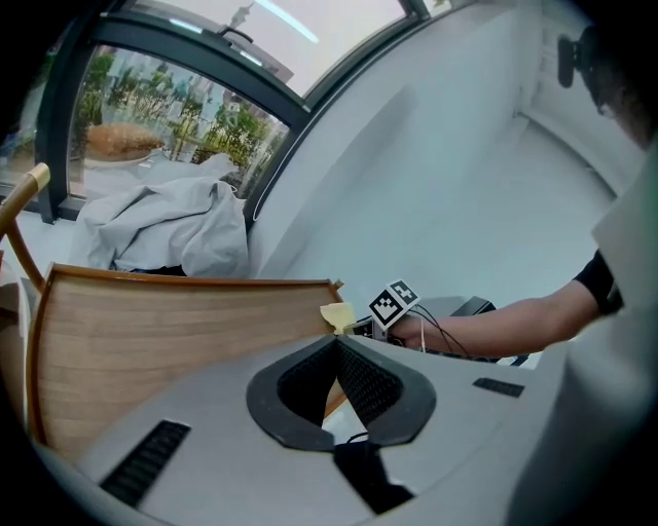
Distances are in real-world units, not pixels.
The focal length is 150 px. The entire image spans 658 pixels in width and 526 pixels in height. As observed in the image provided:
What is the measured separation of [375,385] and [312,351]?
3.9 centimetres

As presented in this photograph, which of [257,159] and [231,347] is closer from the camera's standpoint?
[231,347]

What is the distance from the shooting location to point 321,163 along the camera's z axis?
0.41 metres

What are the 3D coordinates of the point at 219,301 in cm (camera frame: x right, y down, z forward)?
(-19.9, 7.3, 23.9)

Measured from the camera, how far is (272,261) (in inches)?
21.10

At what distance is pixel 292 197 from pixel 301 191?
0.143 feet

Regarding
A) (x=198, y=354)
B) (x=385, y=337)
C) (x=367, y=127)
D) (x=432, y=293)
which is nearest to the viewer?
(x=198, y=354)

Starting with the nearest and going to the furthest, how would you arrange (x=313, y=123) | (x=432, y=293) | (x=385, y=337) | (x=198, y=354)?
1. (x=198, y=354)
2. (x=385, y=337)
3. (x=313, y=123)
4. (x=432, y=293)

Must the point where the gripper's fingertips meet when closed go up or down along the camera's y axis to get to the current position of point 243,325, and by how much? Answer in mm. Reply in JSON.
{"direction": "down", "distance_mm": 61}

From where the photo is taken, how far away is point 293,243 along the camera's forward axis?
0.53 m

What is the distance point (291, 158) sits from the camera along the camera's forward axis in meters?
0.51

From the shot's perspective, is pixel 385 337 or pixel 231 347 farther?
pixel 385 337

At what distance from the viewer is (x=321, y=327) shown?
36.3 cm

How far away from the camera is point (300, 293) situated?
39.7 centimetres

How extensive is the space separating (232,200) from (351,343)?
49.3 cm

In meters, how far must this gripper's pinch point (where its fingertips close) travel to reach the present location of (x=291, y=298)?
0.28

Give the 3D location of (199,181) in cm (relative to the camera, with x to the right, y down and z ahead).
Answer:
(-42.4, -25.9, 38.2)

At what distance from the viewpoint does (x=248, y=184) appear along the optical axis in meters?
0.70

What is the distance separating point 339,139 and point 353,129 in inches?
1.82

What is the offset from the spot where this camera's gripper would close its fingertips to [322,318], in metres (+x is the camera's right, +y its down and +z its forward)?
(-0.030, 0.096, 0.274)

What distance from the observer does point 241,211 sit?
17.19 inches

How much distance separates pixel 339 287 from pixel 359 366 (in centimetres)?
41.7

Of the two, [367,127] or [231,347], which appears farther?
[367,127]

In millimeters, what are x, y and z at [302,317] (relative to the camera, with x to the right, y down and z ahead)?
(-65, 133, 346)

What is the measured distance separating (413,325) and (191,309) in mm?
392

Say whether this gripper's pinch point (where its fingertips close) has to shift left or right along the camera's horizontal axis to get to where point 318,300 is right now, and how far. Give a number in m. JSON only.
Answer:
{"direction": "left", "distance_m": 0.043}

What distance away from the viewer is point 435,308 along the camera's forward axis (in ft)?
3.29
